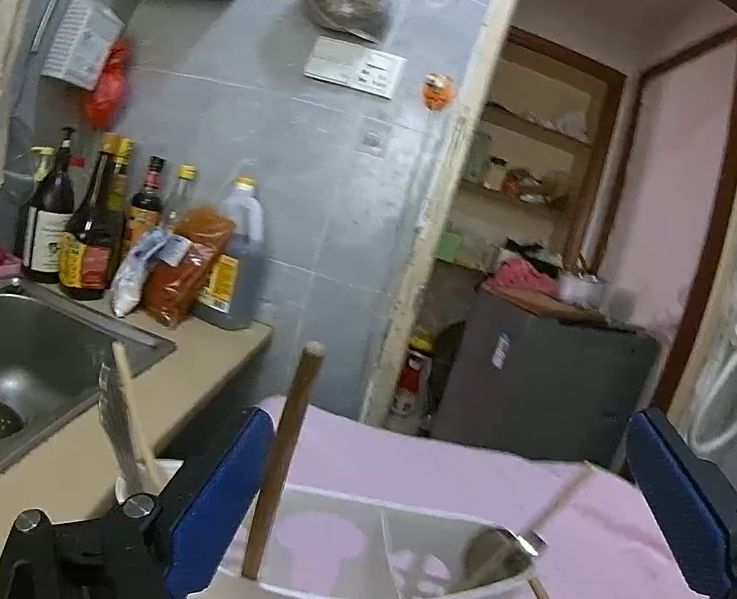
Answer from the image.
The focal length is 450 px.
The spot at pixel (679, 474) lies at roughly 7 cm from the camera.
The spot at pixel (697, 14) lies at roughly 120 cm from the camera.
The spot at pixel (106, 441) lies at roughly 35 cm from the camera.
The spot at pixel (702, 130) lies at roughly 117 cm from the camera.
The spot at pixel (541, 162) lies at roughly 204 cm from the camera.
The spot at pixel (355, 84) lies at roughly 75 cm from the camera.
